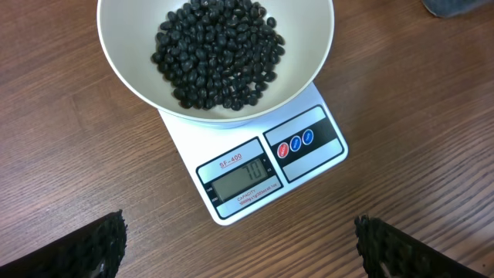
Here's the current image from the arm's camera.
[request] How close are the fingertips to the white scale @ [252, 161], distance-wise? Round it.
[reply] 6 in
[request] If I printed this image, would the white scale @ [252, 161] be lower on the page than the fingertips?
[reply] no
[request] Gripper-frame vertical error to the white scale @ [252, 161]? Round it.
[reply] down by 2 in
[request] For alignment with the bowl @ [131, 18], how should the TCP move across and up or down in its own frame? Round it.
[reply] left by 4 in, then up by 3 in
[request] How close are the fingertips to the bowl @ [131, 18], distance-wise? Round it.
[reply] 8 in
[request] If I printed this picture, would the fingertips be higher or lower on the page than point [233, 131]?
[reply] lower
